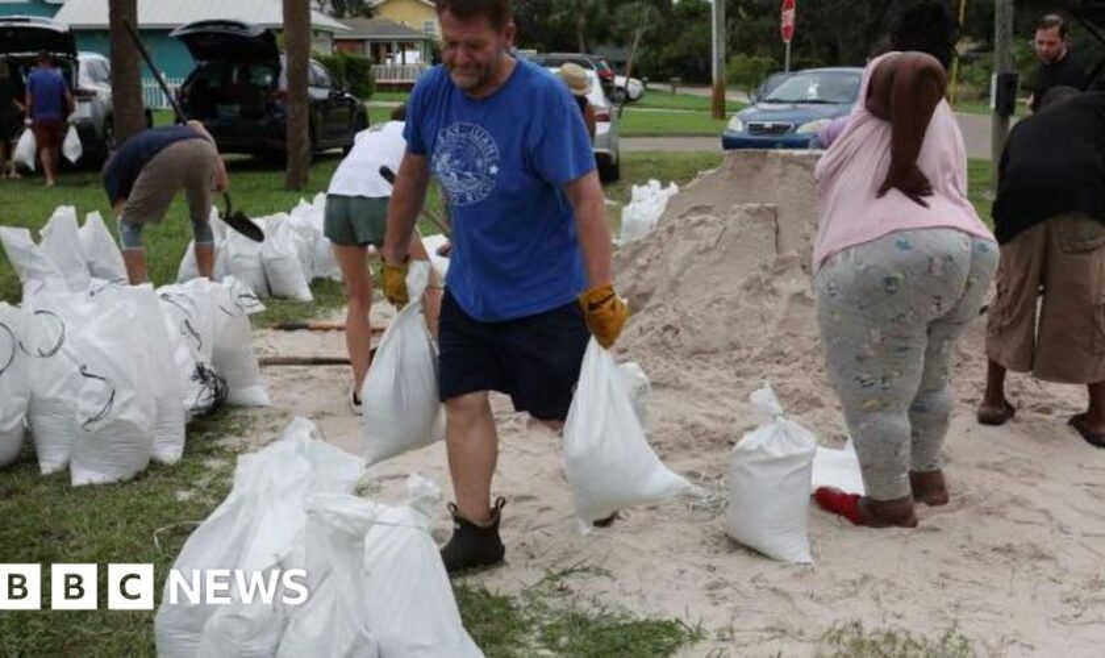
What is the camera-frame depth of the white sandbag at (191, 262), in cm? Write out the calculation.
Edges: (178, 264), (228, 264)
Physical size across the view ≈ 30.1 cm
Size in the image = 228 - 178 = 50 px
Focal length ≈ 1290 px
Depth = focal length · physical size / size in the image = 1290 · 30.1 / 50 = 776.6 cm
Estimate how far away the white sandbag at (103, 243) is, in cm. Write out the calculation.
Edges: (90, 212), (119, 283)
Physical size across the view ≈ 42.5 cm
Size in the image = √((119 - 90)² + (283 - 212)²) = 77 px
Depth = focal length · physical size / size in the image = 1290 · 42.5 / 77 = 712.0 cm
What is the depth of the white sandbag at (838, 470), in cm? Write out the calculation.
Edges: (848, 438), (848, 493)
Physical size across the view ≈ 19.1 cm
Size in the image = 493 - 438 = 55 px
Depth = focal length · physical size / size in the image = 1290 · 19.1 / 55 = 448.0 cm
